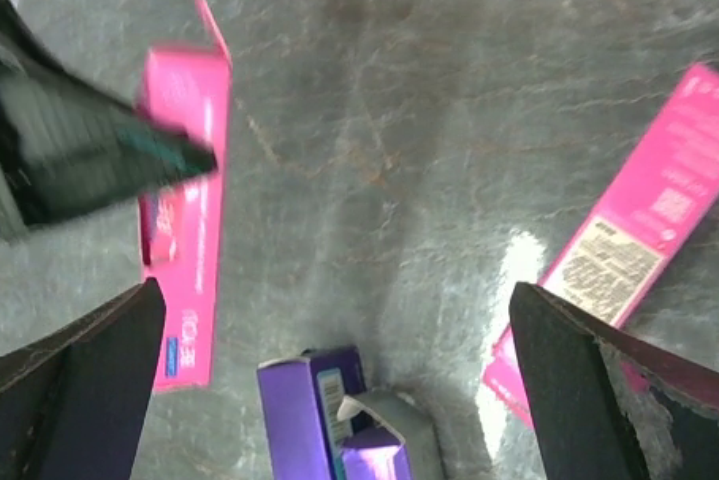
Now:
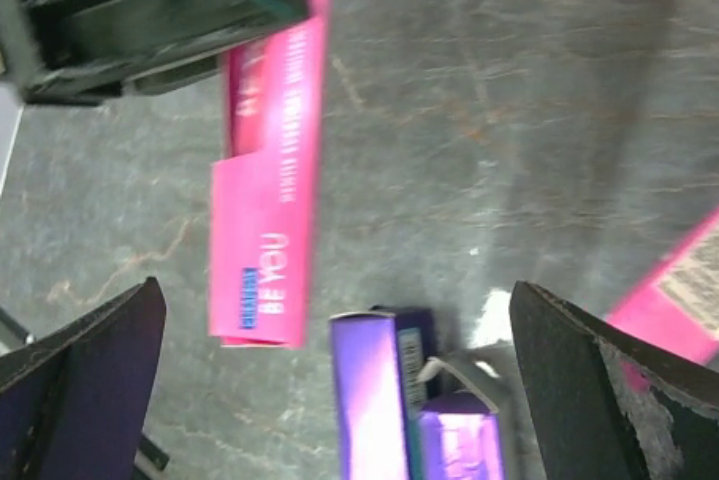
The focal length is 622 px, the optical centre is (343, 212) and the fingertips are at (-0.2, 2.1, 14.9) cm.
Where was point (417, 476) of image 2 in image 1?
out of view
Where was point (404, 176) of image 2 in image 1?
[320, 224]
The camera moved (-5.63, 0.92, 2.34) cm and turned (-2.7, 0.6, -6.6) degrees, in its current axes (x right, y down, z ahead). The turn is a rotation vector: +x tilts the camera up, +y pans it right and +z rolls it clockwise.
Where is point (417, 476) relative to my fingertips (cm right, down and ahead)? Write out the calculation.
Same point in image 1: out of view, so can't triangulate
Estimated depth ≈ 30.8 cm
Right of the camera = (x − centre x) × depth ÷ focal length = (417 − 343) × 30.8 ÷ 622 = 3.7 cm
Down from the camera = (y − centre y) × depth ÷ focal length = (476 − 212) × 30.8 ÷ 622 = 13.1 cm
From the fingertips = (right, down, depth) − fingertips = (3.7, 13.1, 30.8) − (-0.2, 2.1, 14.9) = (3.9, 11.0, 15.9) cm
If I closed now, would that point be between the fingertips? no
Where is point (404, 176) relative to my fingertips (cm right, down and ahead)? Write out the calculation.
Same point in image 1: (320, 224)
Lens distortion: small
With the camera's turn undone = (320, 224) rotated by (2.7, -0.6, 6.6) degrees = (314, 192)
Shift in x = 314 − 404 = -90 px
Pixels from centre = 314 − 343 = -29 px
Depth = (focal length × move right − pixels from centre × move ahead) ÷ shift = (622 × (-5.63) − (-29) × 2.34) ÷ (-90) = (-3501.86 − (-67.86)) ÷ (-90) = -3434 ÷ (-90) = 38.2 cm
Right of the camera = (x − centre x) × depth ÷ focal length = (404 − 343) × 38.2 ÷ 622 = 3.7 cm
Down from the camera = (y − centre y) × depth ÷ focal length = (176 − 212) × 38.2 ÷ 622 = -2.2 cm
From the fingertips = (right, down, depth) − fingertips = (3.7, -2.2, 38.2) − (-0.2, 2.1, 14.9) = (3.9, -4.3, 23.3) cm
If I closed now, would that point be between the fingertips? no
